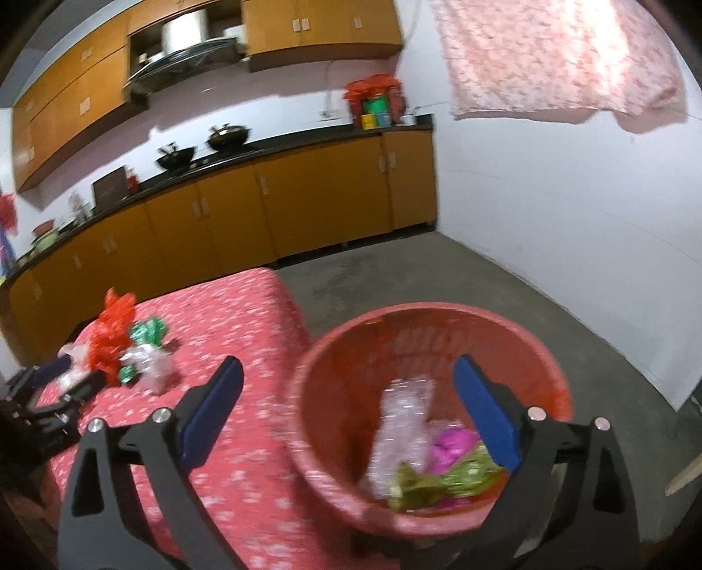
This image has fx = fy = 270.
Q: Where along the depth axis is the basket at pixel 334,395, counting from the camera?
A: Approximately 30.4 cm.
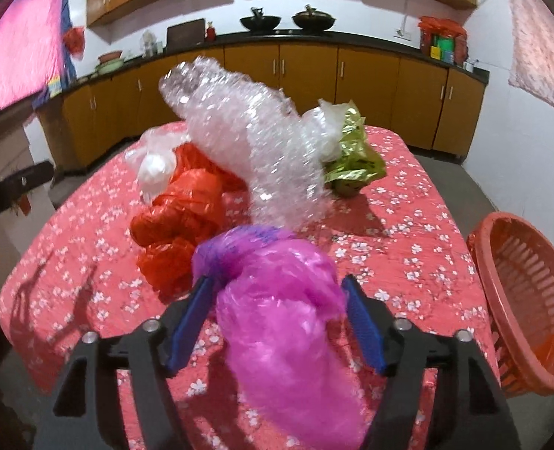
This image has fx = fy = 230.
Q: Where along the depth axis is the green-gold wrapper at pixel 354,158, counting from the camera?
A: Approximately 17.3 cm.
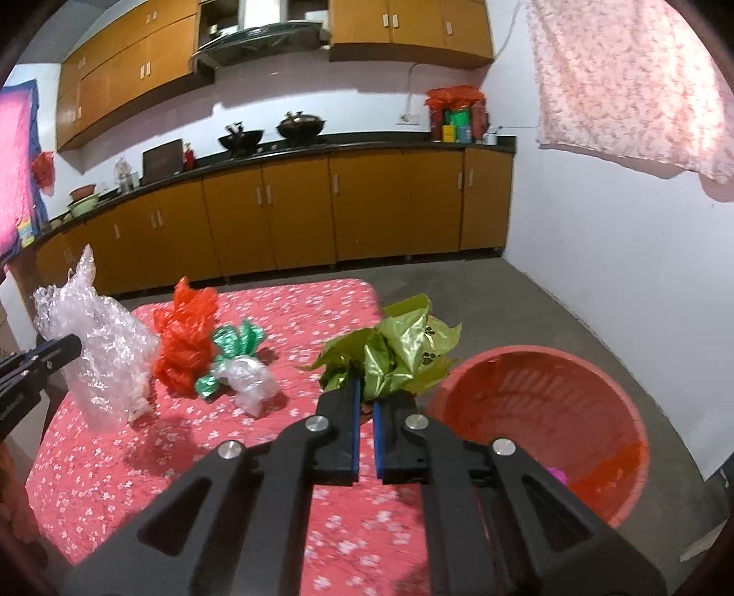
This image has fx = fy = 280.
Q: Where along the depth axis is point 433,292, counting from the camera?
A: Approximately 147.8 cm.
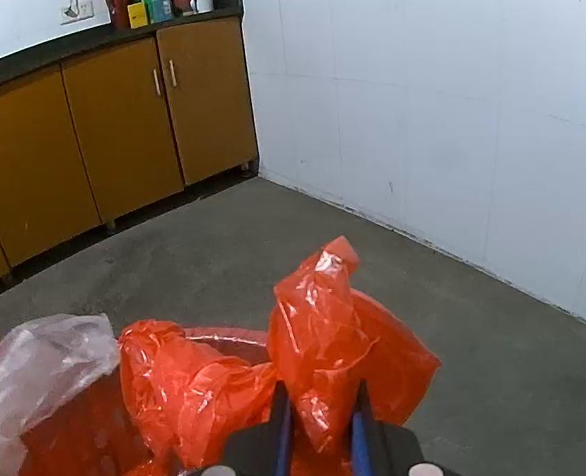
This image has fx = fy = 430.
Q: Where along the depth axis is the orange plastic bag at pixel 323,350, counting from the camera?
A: Approximately 9.7 cm.
